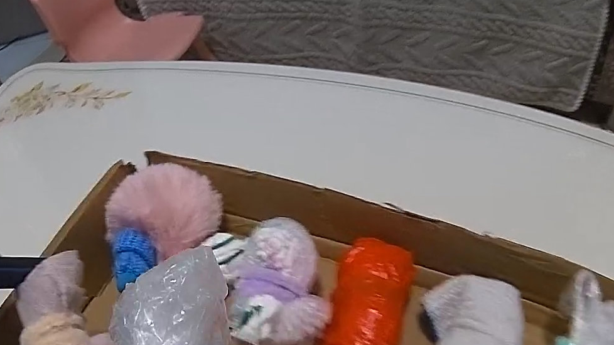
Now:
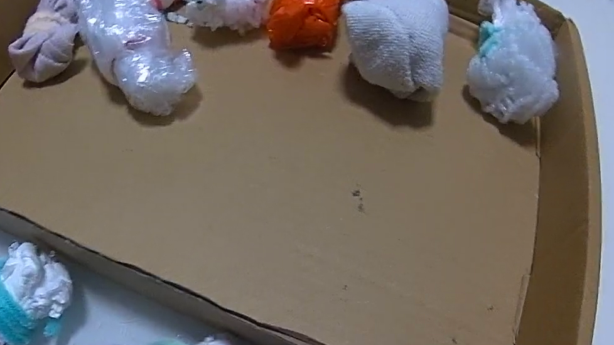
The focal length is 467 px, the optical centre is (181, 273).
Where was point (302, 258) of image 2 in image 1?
out of view
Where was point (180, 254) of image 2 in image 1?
out of view
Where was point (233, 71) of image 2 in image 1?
out of view
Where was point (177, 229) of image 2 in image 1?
out of view
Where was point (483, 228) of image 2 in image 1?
out of view
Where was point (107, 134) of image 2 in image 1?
out of view
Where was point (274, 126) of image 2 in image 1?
out of view
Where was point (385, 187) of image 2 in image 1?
out of view
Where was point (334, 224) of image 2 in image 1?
out of view
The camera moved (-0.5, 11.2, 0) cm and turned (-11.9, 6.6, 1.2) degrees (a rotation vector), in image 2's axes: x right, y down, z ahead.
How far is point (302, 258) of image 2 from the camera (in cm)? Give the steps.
In image 1: out of view, so can't triangulate
Depth ≈ 16.0 cm
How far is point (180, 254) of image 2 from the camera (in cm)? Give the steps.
In image 1: out of view, so can't triangulate
Depth ≈ 16.8 cm
